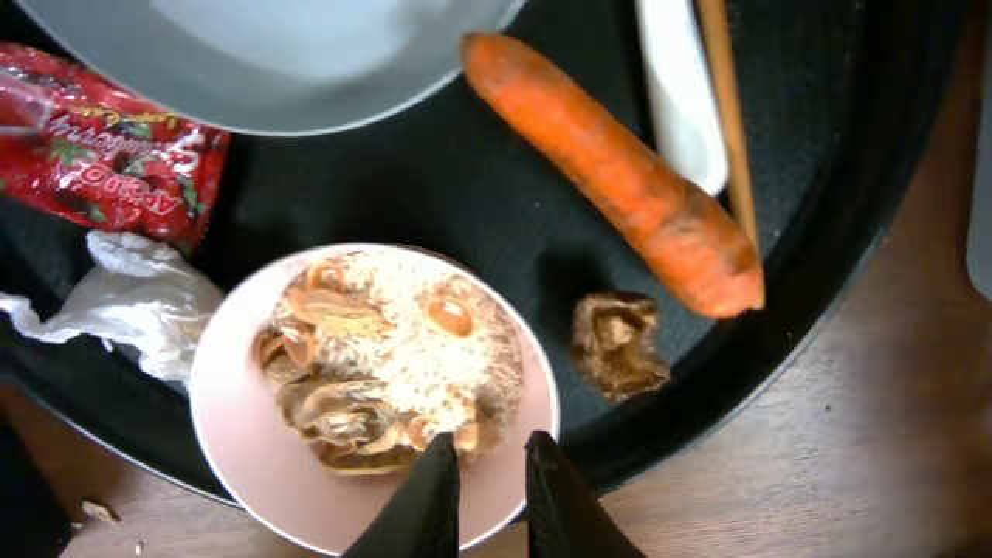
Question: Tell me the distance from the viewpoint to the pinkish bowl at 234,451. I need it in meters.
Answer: Its depth is about 0.18 meters.

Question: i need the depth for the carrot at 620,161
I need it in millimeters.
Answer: I'd estimate 155 millimeters.

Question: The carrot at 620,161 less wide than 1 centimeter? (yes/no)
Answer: No.

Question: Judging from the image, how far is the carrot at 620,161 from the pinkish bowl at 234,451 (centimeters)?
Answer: I'd say 16 centimeters.

